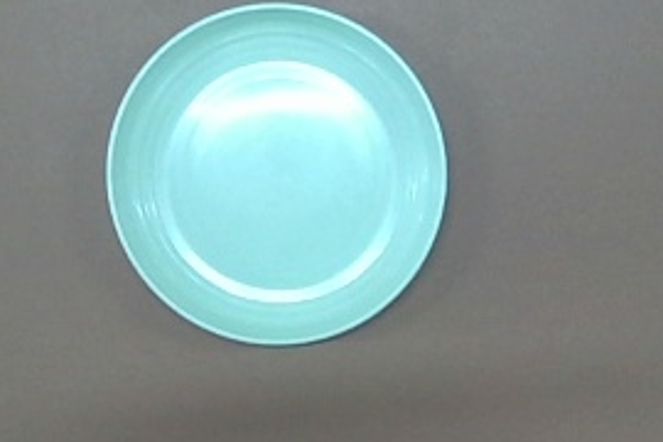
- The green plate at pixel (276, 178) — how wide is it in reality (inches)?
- 7.8 in
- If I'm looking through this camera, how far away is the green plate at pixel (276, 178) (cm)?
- 57.2 cm
